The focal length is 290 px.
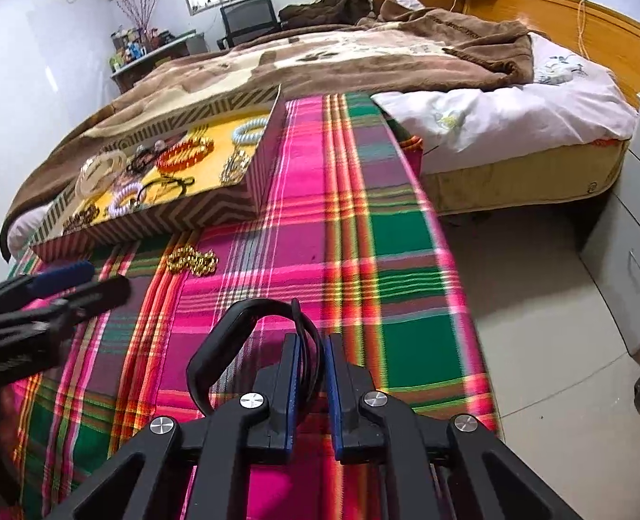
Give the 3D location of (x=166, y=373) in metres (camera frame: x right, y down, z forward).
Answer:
(-0.089, 0.066, 0.143)

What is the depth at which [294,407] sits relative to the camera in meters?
0.076

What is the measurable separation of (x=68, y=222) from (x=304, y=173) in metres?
0.325

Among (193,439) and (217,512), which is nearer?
(217,512)

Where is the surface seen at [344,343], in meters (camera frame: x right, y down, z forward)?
(0.012, 0.042, 0.141)

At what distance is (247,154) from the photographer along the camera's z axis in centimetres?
27.9

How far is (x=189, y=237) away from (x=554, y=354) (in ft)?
2.721

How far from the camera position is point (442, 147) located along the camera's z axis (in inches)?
17.23

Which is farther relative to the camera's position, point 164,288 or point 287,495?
point 164,288

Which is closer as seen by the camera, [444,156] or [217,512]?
[217,512]

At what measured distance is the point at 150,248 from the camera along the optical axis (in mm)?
219

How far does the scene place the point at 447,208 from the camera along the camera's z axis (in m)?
0.542

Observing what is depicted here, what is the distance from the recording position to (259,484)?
0.330 feet

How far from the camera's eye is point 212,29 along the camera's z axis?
180.5 centimetres

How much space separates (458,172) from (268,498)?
1.785 feet

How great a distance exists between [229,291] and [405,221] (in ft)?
0.401

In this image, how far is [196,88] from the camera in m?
0.741

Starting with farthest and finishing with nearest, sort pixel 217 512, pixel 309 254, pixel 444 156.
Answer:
1. pixel 444 156
2. pixel 309 254
3. pixel 217 512

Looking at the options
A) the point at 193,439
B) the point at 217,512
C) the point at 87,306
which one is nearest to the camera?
the point at 217,512

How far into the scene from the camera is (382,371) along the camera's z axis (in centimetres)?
12.9

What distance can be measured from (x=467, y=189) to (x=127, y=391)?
23.27 inches

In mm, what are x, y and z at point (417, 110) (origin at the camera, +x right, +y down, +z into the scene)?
(165, -252, 427)

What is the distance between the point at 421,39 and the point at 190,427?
140.4cm
